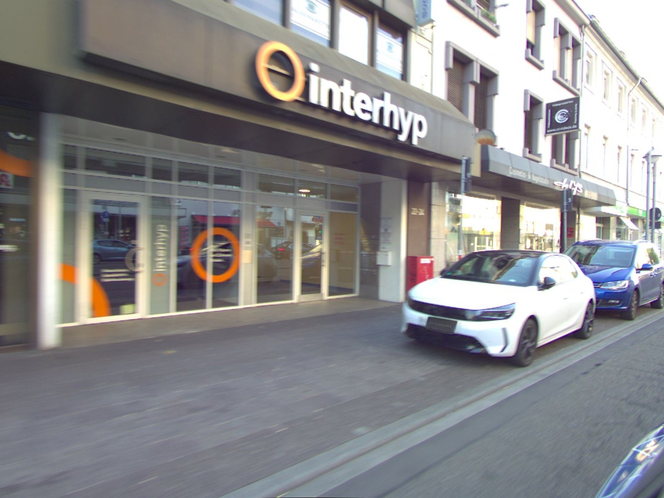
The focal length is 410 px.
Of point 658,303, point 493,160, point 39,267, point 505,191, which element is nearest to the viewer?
point 39,267

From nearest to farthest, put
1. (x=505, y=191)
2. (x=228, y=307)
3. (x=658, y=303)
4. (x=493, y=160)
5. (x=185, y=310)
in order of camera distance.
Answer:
(x=185, y=310), (x=228, y=307), (x=493, y=160), (x=658, y=303), (x=505, y=191)

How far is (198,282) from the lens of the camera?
31.9 feet

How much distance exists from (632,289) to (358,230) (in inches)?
244

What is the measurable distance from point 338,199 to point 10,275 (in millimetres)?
7178

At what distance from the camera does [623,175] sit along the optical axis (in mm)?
24261

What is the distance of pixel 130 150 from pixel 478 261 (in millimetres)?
6511

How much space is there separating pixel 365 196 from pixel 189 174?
4627 mm

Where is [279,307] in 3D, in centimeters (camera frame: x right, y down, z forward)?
(-112, 121, 881)

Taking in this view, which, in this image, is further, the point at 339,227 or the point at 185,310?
the point at 339,227

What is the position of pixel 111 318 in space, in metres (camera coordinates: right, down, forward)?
(-3.86, 1.18, 7.06)

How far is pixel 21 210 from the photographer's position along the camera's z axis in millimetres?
5378

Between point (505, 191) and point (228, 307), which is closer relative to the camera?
point (228, 307)

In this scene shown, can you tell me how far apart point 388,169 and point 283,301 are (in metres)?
3.79

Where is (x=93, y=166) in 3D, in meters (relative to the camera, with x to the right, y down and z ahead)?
(-4.98, -1.66, 8.40)

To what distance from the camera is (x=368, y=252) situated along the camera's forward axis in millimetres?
11158

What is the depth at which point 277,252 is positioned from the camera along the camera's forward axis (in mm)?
15233

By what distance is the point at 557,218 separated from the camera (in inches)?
658

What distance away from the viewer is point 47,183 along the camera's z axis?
517cm

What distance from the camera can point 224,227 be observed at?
8532mm

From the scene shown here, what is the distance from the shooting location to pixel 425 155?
8.19m

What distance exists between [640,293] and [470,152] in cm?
464

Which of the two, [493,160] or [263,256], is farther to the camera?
[263,256]
